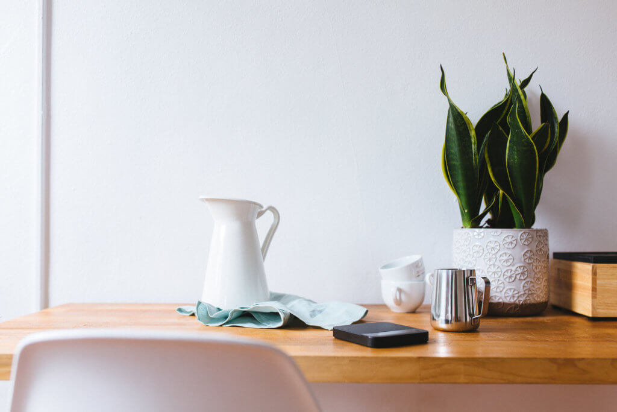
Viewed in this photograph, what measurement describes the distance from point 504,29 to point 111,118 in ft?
3.20

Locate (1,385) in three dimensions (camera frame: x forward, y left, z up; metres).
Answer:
(1.15, 0.73, -0.43)

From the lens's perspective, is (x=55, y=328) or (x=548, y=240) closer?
(x=55, y=328)

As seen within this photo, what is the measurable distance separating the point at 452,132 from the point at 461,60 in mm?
269

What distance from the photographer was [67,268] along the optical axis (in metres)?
1.17

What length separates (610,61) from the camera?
1153 mm

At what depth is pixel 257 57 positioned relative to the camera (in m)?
1.17

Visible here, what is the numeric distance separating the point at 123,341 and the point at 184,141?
85cm

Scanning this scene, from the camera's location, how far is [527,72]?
115cm

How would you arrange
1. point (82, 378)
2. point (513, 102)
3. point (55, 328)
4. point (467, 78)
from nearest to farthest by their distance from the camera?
point (82, 378) < point (55, 328) < point (513, 102) < point (467, 78)

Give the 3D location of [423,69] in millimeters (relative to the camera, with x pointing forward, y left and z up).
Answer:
(1158, -277, 328)

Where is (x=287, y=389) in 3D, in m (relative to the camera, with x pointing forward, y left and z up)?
(0.41, 0.02, -0.16)

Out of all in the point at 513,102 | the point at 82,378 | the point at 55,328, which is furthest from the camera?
the point at 513,102

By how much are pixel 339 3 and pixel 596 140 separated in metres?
0.70

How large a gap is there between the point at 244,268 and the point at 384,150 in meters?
0.47

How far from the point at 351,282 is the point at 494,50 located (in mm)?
651

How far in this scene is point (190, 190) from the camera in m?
1.17

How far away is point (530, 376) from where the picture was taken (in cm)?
61

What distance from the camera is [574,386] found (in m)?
1.11

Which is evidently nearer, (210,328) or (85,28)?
(210,328)

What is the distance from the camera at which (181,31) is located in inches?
46.4

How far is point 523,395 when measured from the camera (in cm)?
111

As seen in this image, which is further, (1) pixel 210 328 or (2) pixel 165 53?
(2) pixel 165 53
